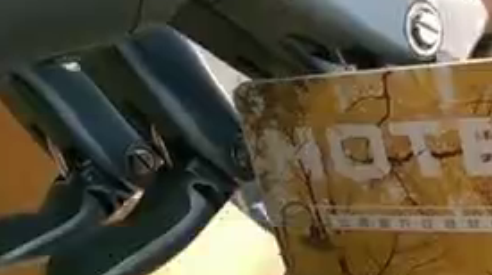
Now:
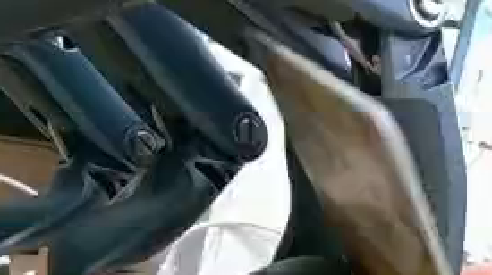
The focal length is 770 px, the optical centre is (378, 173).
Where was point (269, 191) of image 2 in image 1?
out of view
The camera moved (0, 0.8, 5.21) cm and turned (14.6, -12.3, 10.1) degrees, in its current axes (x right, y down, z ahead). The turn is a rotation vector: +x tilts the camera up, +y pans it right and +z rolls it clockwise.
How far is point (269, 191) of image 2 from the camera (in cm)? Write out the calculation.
Match in image 1: out of view, so can't triangulate
Depth: about 46.1 cm
